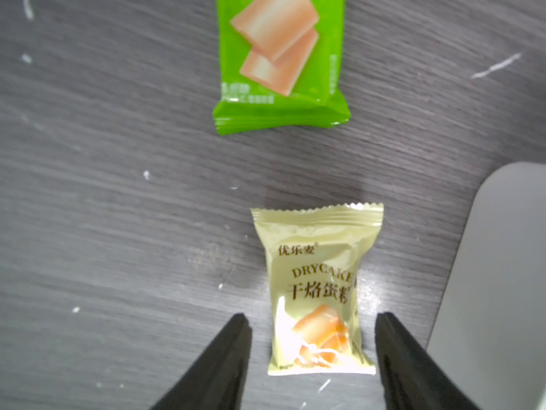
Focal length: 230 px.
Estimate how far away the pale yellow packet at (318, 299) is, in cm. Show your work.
Real span ≈ 7.5 cm
Edges: (317, 208), (319, 372)
Span in pixels = √((319 − 317)² + (372 − 208)²) = 164 px
Depth = focal length × real span ÷ span in pixels = 230 × 7.5 ÷ 164 = 10.5 cm
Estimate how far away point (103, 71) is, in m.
0.089
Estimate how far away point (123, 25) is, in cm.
8.6
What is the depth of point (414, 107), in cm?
10.1
